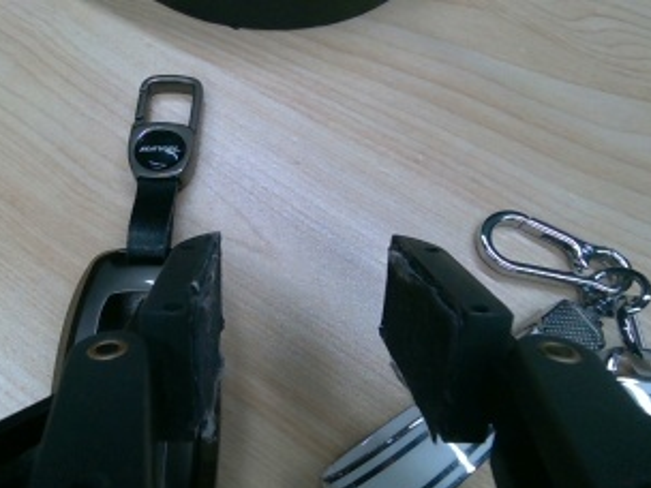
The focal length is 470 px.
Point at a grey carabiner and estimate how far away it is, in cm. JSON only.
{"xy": [583, 253], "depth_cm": 14.1}
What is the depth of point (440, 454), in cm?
10.6
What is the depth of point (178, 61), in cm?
16.6
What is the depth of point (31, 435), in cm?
6.7
